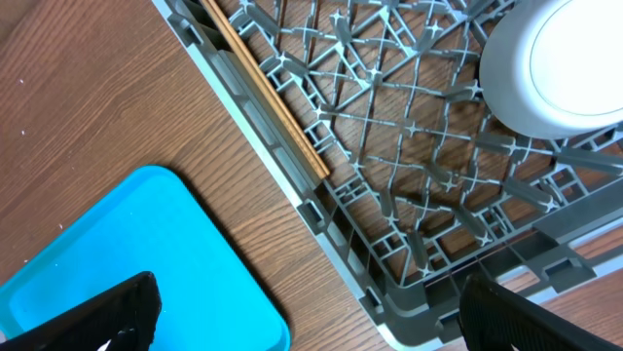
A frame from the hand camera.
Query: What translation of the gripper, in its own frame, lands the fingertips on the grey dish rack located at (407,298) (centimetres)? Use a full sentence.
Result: The TCP reaches the grey dish rack located at (407,298) after a tool-frame translation of 10.0 centimetres right, 17.9 centimetres down and 17.0 centimetres forward.
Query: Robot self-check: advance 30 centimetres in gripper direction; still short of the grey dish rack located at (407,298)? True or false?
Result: False
